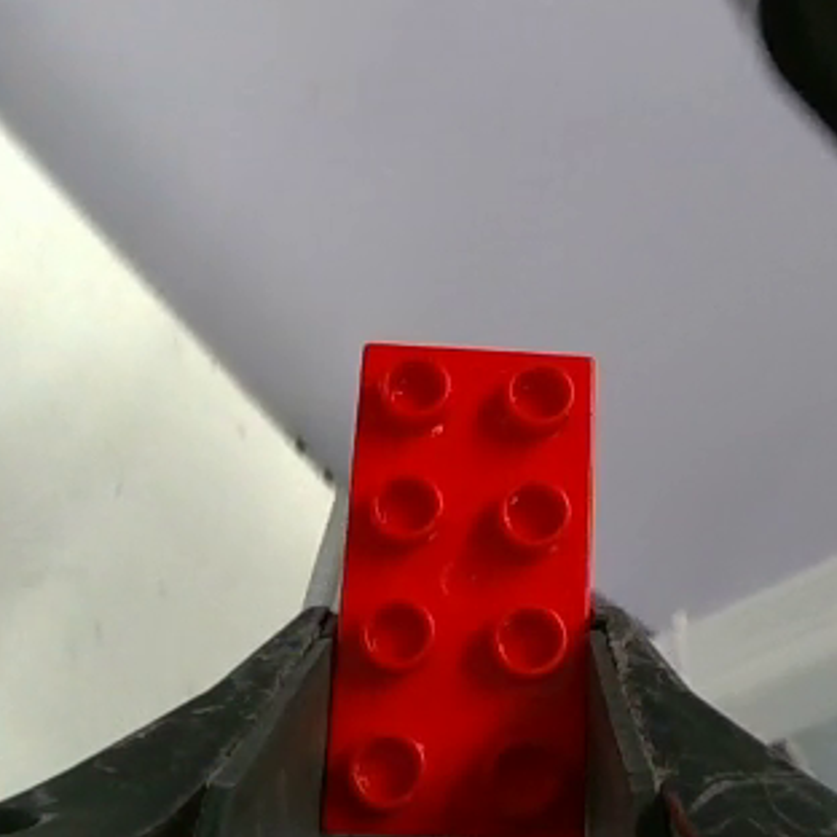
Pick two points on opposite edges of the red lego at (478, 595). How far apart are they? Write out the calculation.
Physical size ≈ 3.3 cm
Edge pixels: (341, 589), (587, 600)
Apparent size = √((587 − 341)² + (600 − 589)²) = 246 px
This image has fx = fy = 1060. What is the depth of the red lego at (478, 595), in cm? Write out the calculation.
Depth = focal length × physical size ÷ apparent size = 1060 × 3.3 ÷ 246 = 14.2 cm
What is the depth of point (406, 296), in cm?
68.6
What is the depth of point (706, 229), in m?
0.652
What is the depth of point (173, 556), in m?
0.536
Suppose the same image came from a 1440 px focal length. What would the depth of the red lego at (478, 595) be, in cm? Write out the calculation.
Depth = focal length × physical size ÷ apparent size = 1440 × 3.3 ÷ 246 = 19.3 cm
